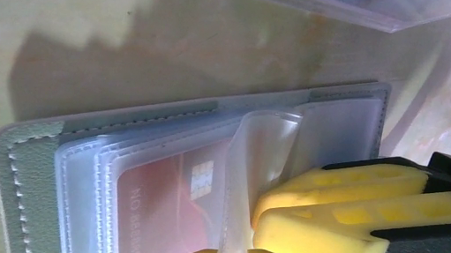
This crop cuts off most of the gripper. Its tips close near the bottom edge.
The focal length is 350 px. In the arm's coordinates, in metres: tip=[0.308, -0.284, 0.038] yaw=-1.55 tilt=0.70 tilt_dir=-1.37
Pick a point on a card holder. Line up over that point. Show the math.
Card holder: pixel (26, 162)
Spot straight below the gripper: (191, 209)
Offset right in the image ≈ -0.041 m
Offset up in the image ≈ 0.029 m
Image right, in the arm's axes = (cos(yaw), sin(yaw)) = (cos(-1.55), sin(-1.55)) = (0.021, -1.000)
Image up, in the arm's axes = (-sin(yaw), cos(yaw)) = (1.000, 0.021)
Move = offset right · image right + offset up · image up = -0.041 · (0.021, -1.000) + 0.029 · (1.000, 0.021) = (0.028, 0.042) m
Target = tip + move = (0.308, -0.284) + (0.028, 0.042) = (0.336, -0.242) m
Distance to move = √(0.028² + 0.042²) = 0.050 m
Lined up to begin with (within 0.02 m)? 0.050 ≥ 0.02, so no
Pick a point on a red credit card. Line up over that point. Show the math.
Red credit card: pixel (170, 197)
Spot straight below the gripper: (191, 209)
Offset right in the image ≈ -0.007 m
Offset up in the image ≈ 0.007 m
Image right, in the arm's axes = (cos(yaw), sin(yaw)) = (cos(-1.55), sin(-1.55)) = (0.021, -1.000)
Image up, in the arm's axes = (-sin(yaw), cos(yaw)) = (1.000, 0.021)
Move = offset right · image right + offset up · image up = -0.007 · (0.021, -1.000) + 0.007 · (1.000, 0.021) = (0.007, 0.007) m
Target = tip + move = (0.308, -0.284) + (0.007, 0.007) = (0.315, -0.277) m
Distance to move = √(0.007² + 0.007²) = 0.010 m
Lined up to begin with (within 0.02 m)? 0.010 < 0.02, so yes
